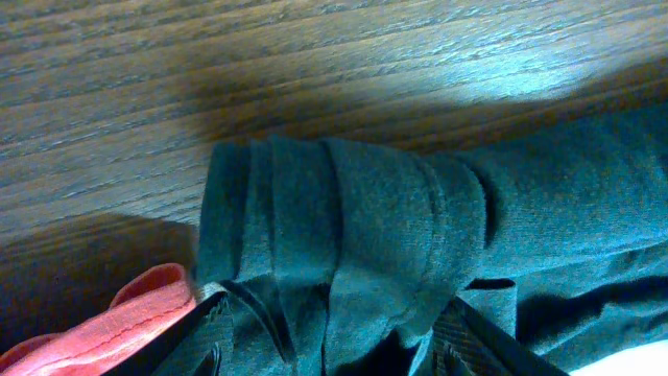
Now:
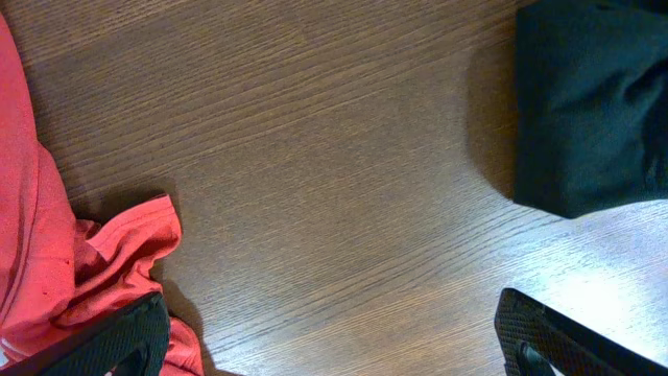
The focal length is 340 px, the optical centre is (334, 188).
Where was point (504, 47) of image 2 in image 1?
out of view
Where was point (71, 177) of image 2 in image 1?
out of view
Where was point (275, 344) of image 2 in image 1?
out of view
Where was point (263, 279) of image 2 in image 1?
out of view
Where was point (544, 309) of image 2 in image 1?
on the gripper
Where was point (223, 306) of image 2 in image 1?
out of view
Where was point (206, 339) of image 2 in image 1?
out of view
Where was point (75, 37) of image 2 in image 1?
out of view
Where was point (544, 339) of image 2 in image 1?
on the gripper
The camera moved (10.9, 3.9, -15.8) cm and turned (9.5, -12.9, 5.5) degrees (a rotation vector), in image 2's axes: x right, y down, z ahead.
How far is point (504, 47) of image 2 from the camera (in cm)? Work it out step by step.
Match in image 1: out of view, so can't triangulate
Depth by eye ≈ 25.3 cm
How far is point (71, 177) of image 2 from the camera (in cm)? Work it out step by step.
Match in image 1: out of view, so can't triangulate
Depth by eye ≈ 25.7 cm
